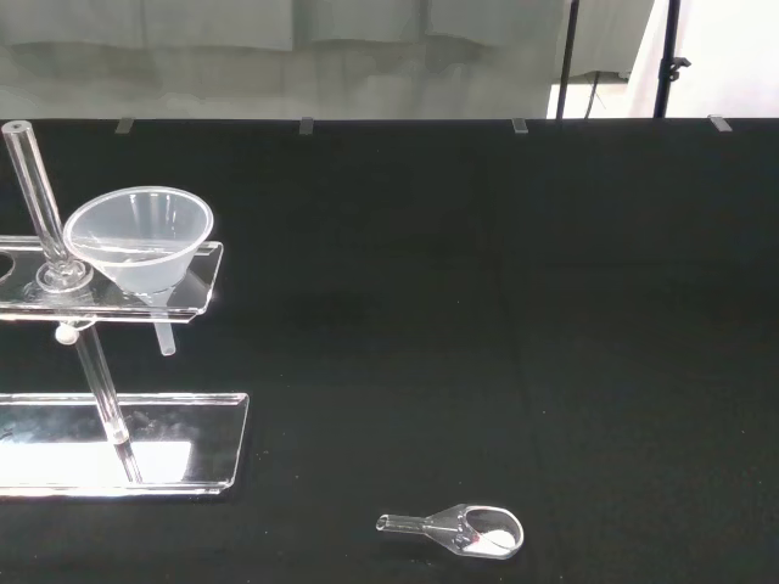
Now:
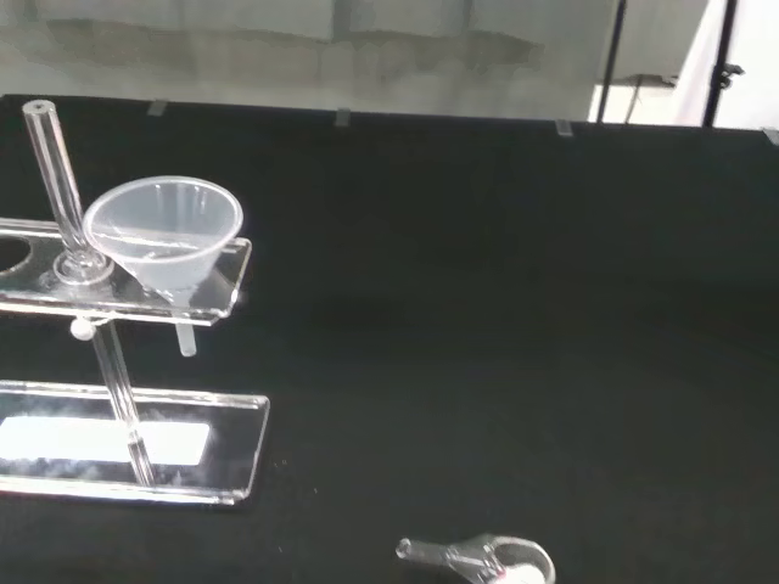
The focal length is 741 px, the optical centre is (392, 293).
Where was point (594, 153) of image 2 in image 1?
[550, 149]
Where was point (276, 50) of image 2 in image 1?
[240, 63]
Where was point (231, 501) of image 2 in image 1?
[217, 491]
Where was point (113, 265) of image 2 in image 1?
[93, 272]
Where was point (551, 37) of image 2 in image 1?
[504, 39]
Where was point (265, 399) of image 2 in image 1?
[245, 395]
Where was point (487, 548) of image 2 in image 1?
[460, 516]
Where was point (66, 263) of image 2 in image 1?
[48, 273]
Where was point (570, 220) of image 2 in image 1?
[529, 213]
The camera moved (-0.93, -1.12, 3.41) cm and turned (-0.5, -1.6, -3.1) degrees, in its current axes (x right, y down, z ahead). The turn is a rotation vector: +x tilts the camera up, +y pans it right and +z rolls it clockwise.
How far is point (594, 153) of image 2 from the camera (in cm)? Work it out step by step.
Match in image 1: (550, 149)
Lens distortion: small
With the camera's turn undone = (550, 149) rotated by (0.5, 1.6, 3.1) degrees = (580, 151)
Disparity in x = 580 - 594 = -14 px
Pixels from centre = 580 - 392 = 188 px
Depth = (focal length * move right - pixels from centre * move ahead) / disparity = (741 * (-0.93) - 188 * 3.41) / (-14) = (-689.13 - 641.08) / (-14) = -1330.21 / (-14) = 95.0 cm
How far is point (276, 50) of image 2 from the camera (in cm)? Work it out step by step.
Match in image 1: (240, 63)
Lens distortion: small
With the camera's turn undone = (240, 63) rotated by (0.5, 1.6, 3.1) degrees = (274, 50)
Disparity in x = 274 - 276 = -2 px, too small to triangulate
Depth ~ 103.1 cm
